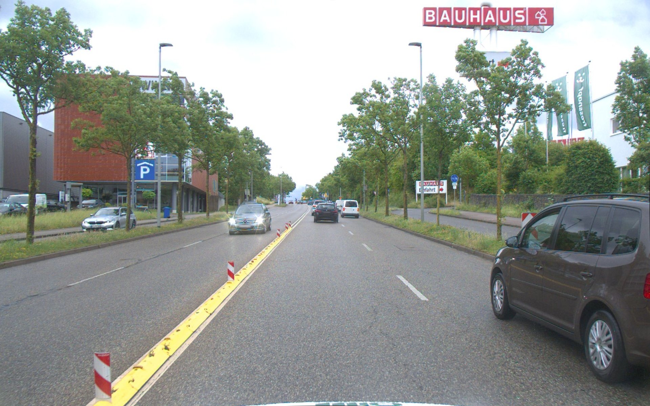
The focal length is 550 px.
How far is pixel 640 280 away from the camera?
4.43m

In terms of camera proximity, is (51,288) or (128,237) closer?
(51,288)

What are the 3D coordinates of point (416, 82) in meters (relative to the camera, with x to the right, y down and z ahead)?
(5.74, -7.50, 36.51)

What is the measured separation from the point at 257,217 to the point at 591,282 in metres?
22.9

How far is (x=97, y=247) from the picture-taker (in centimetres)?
1978

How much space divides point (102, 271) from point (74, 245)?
707cm

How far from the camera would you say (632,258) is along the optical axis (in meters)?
4.87

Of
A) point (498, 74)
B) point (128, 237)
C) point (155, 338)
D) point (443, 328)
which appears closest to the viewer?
point (155, 338)

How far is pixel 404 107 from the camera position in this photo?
121ft

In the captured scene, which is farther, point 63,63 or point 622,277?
point 63,63

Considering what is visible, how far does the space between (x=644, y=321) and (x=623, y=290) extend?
312mm

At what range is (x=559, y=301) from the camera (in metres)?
5.86

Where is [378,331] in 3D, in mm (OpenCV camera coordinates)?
(591, 1528, 6662)

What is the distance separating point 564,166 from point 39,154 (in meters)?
29.2

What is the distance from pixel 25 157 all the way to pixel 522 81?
15861 mm

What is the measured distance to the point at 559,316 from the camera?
232 inches

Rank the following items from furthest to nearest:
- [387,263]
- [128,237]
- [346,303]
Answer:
[128,237] > [387,263] > [346,303]

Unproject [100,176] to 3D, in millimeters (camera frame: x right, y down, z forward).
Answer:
(-30585, -3005, 72757)

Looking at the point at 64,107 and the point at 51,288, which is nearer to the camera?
the point at 51,288

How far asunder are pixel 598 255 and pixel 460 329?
81.5 inches

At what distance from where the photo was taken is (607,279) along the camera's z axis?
4920mm

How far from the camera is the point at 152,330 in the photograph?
6486mm

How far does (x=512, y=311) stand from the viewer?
7.18 meters
